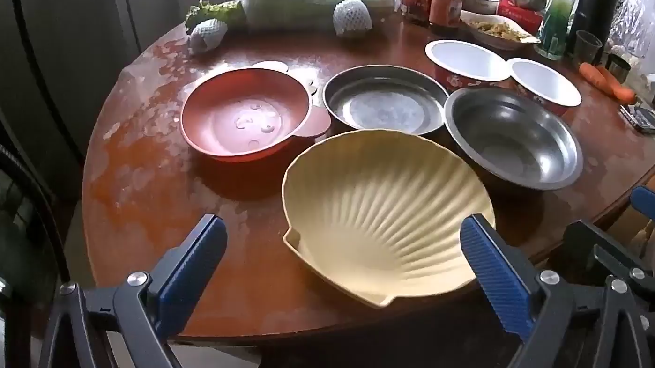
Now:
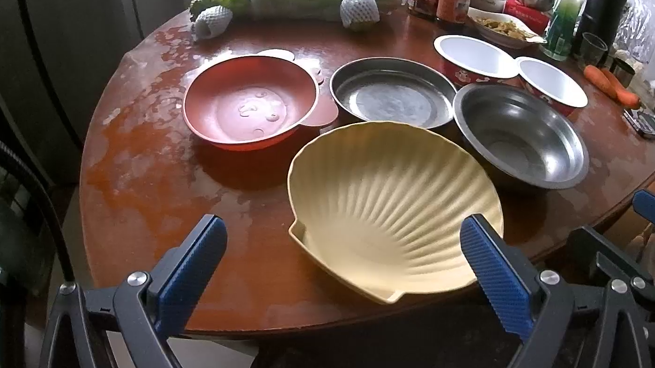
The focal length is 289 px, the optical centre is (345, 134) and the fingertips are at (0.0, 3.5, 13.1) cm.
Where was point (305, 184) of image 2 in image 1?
[300, 194]
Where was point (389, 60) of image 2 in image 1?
[381, 68]
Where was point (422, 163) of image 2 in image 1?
[414, 170]
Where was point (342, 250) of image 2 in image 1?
[337, 257]
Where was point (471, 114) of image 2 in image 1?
[463, 118]
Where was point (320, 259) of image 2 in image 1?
[315, 266]
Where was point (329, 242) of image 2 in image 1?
[324, 249]
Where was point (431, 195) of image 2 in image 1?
[423, 201]
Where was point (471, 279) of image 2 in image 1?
[464, 281]
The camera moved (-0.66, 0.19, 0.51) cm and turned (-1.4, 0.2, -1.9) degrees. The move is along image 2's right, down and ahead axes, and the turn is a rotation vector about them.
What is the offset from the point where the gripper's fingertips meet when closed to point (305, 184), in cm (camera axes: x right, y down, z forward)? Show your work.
Same point in image 1: (300, 194)
Lens distortion: small
Without the rotation = (300, 194) rotated by (1.4, -0.2, 1.9) degrees = (297, 185)
Shift in x = 297 - 305 = -8 px, too small to triangulate
Depth by eye ~ 20.0 cm
Right of the camera = (x - centre x) * depth / focal length = (305 - 345) * 20.0 / 289 = -2.8 cm
Down from the camera = (y - centre y) * depth / focal length = (184 - 134) * 20.0 / 289 = 3.5 cm
From the fingertips = (right, down, depth) - fingertips = (-2.8, 3.5, 20.0) - (0.0, 3.5, 13.1) = (-2.8, 0.0, 6.9) cm
Would closing now pinch that exact spot? no
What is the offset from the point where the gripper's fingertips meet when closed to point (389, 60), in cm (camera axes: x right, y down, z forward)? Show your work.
Same point in image 1: (381, 68)
Lens distortion: small
Without the rotation = (381, 68) rotated by (1.4, -0.2, 1.9) degrees = (382, 62)
Shift in x = 382 - 389 = -7 px, too small to triangulate
Depth by eye ~ 34.3 cm
Right of the camera ~ 5.3 cm
Down from the camera ~ -9.1 cm
From the fingertips = (right, down, depth) - fingertips = (5.3, -9.1, 34.3) - (0.0, 3.5, 13.1) = (5.3, -12.6, 21.2) cm
Would closing now pinch that exact spot? no
